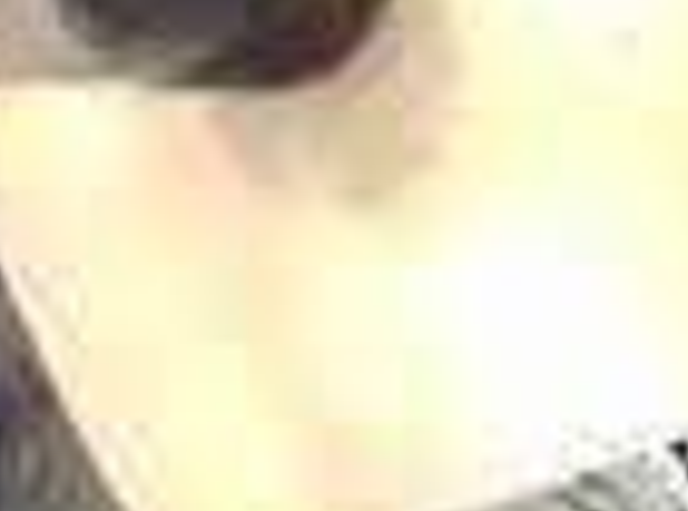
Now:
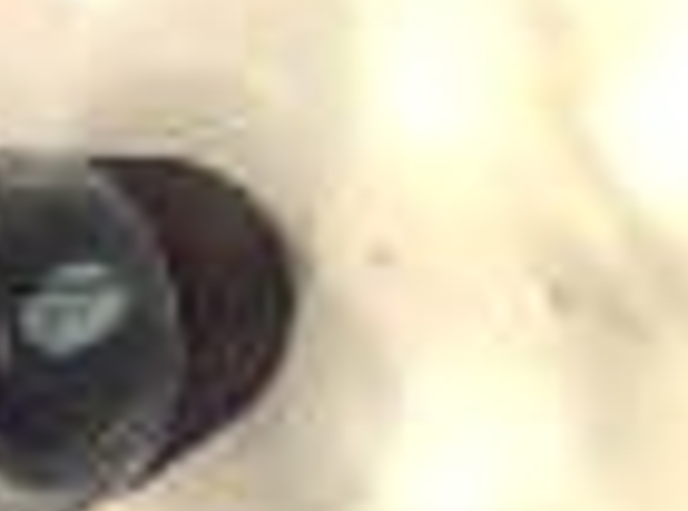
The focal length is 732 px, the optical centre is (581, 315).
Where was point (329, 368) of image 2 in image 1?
[406, 57]
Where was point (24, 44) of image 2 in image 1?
out of view
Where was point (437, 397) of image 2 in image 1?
[494, 110]
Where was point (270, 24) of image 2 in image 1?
out of view
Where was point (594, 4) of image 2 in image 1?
out of view
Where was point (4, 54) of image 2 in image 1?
out of view
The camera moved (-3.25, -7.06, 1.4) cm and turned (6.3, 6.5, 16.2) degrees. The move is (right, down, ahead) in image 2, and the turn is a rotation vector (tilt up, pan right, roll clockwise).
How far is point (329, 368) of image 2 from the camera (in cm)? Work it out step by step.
Same point in image 1: (406, 57)
Lens distortion: too large to triangulate
Depth ~ 29.5 cm
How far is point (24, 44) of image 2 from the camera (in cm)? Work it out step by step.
Same point in image 1: out of view, so can't triangulate
Depth ~ 26.7 cm
